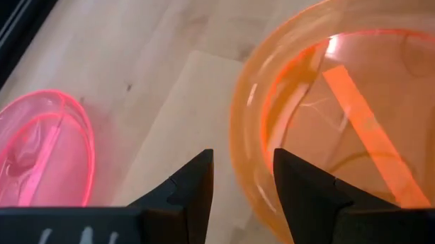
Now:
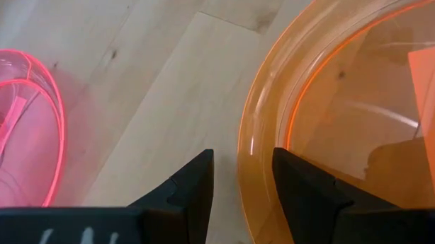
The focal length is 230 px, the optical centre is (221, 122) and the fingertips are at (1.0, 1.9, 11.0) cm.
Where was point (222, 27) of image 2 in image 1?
[213, 61]
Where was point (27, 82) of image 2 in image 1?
[61, 114]
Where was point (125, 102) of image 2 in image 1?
[139, 125]
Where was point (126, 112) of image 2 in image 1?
[141, 133]
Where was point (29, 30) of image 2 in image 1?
[62, 73]
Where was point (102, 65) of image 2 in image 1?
[120, 96]
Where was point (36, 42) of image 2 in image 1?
[68, 82]
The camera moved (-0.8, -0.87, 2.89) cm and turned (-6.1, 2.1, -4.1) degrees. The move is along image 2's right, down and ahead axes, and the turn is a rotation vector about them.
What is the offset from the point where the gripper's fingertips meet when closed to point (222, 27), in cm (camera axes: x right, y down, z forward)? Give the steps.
Same point in image 1: (213, 61)
Lens distortion: small
With the camera's turn undone = (213, 61) rotated by (6.1, -2.1, 4.1) degrees = (210, 33)
Disparity in x = 210 − 222 = -12 px
Pixels from centre = 210 − 221 = -11 px
Depth = (focal length × move right − pixels from centre × move ahead) / disparity = (230 × (-0.8) − (-11) × 2.89) / (-12) = (-184 − (-31.79)) / (-12) = -152.21 / (-12) = 12.7 cm
Right of the camera = (x − centre x) × depth / focal length = (222 − 221) × 12.7 / 230 = 0.1 cm
Down from the camera = (y − centre y) × depth / focal length = (27 − 122) × 12.7 / 230 = -5.2 cm
Offset = (right, down, depth) − fingertips = (0.1, -5.2, 12.7) − (1.0, 1.9, 11.0) = (-0.9, -7.1, 1.7) cm
Between the fingers? no
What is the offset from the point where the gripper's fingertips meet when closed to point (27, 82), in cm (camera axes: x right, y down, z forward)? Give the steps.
Same point in image 1: (61, 114)
Lens distortion: small
With the camera's turn undone = (61, 114) rotated by (6.1, -2.1, 4.1) degrees = (48, 77)
Disparity in x = 48 − 27 = 21 px
Pixels from centre = 48 − 221 = -173 px
Depth = (focal length × move right − pixels from centre × move ahead) / disparity = (230 × (-0.8) − (-173) × 2.89) / 21 = (-184 − (-499.97)) / 21 = 315.97 / 21 = 15.0 cm
Right of the camera ≈ -12.8 cm
Down from the camera ≈ -2.7 cm
Offset = (right, down, depth) − fingertips = (-12.8, -2.7, 15.0) − (1.0, 1.9, 11.0) = (-13.8, -4.6, 4.0) cm
Between the fingers? no
